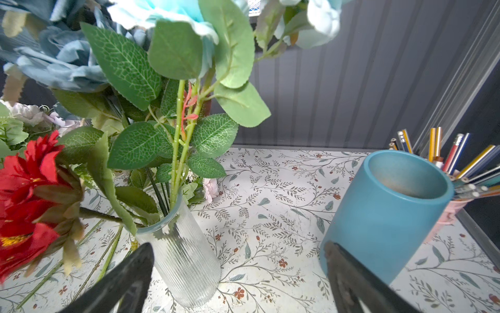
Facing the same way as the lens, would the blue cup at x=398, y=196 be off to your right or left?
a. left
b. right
b
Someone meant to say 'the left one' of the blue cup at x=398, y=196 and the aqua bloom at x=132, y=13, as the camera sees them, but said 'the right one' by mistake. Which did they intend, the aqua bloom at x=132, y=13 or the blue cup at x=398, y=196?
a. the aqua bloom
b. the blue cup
a
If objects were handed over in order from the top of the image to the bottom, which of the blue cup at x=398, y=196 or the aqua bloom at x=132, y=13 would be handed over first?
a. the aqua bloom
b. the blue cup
a
